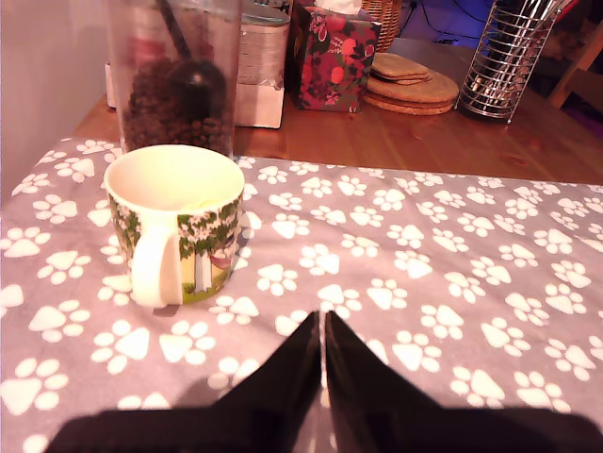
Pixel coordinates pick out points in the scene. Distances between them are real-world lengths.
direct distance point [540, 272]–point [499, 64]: 38.3 cm
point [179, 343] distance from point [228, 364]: 3.3 cm
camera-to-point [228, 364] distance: 24.9 cm
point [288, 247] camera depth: 34.2 cm
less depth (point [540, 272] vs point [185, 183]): point [185, 183]
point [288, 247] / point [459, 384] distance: 15.6 cm
